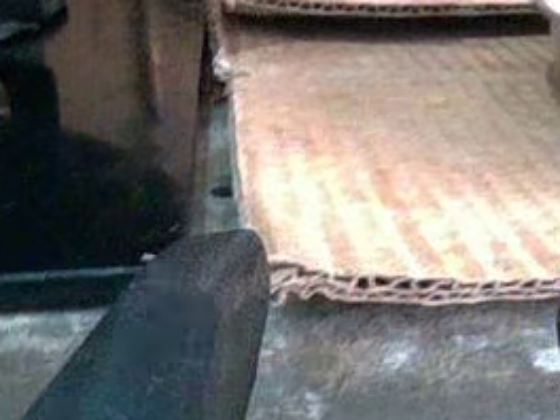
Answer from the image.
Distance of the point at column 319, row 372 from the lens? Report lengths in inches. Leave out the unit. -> 6.2
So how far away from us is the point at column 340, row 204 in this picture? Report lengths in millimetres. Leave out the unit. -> 195
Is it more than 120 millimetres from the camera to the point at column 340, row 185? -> yep
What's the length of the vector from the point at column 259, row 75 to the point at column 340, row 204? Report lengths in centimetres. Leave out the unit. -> 10.2
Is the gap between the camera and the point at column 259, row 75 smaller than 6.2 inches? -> nope
